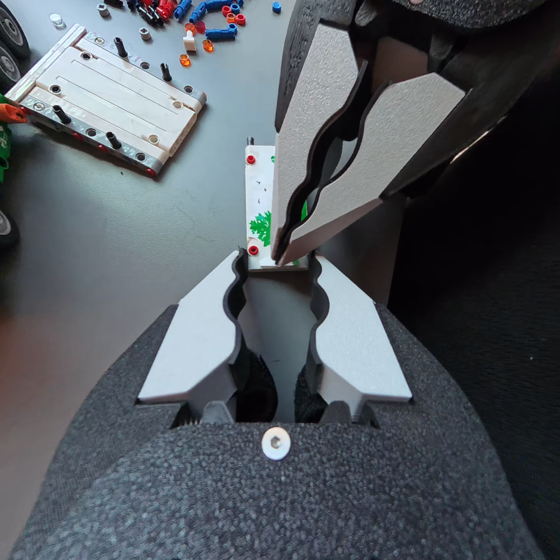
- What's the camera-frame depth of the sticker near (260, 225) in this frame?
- 15.1 centimeters
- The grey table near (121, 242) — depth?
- 14.7 centimeters
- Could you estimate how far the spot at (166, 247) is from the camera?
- 14.9 centimeters
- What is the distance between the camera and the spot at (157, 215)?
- 15.3 centimeters
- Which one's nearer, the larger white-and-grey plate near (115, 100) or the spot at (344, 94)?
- The spot at (344, 94)
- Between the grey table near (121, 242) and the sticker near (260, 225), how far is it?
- 8.8 centimeters
